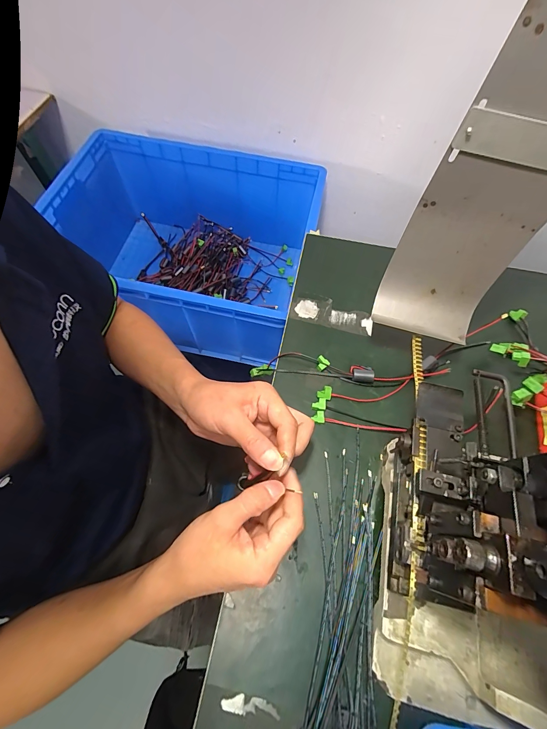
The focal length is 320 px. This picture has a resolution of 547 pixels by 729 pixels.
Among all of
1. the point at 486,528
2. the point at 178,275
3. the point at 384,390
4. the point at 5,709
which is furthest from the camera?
the point at 178,275

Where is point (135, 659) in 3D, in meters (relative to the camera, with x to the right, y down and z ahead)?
(-0.489, 1.048, 1.125)

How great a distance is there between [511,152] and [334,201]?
0.603 metres

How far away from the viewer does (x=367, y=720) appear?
0.288 meters

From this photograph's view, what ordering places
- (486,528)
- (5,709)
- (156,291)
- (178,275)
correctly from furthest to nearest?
(178,275) → (156,291) → (5,709) → (486,528)

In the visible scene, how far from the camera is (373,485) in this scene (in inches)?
15.12

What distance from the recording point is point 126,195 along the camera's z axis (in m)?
0.836

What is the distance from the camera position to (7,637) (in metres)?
0.290

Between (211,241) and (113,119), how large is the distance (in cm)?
36.3

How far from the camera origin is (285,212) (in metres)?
0.792

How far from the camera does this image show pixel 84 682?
1038mm

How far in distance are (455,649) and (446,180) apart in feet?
1.421

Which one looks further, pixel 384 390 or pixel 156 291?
pixel 156 291

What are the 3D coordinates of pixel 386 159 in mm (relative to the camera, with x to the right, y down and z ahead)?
(244, -443, 684)

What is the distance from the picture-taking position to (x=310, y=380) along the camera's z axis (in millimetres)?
441

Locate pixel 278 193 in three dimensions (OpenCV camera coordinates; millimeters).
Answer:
(11, -408, 754)

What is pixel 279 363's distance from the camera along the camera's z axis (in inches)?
18.11

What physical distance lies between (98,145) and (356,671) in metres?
1.000

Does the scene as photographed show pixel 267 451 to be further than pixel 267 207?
No

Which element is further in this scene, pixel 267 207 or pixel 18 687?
pixel 267 207

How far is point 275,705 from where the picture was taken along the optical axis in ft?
0.973

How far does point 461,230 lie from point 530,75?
0.407 feet

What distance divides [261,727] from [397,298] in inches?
17.97
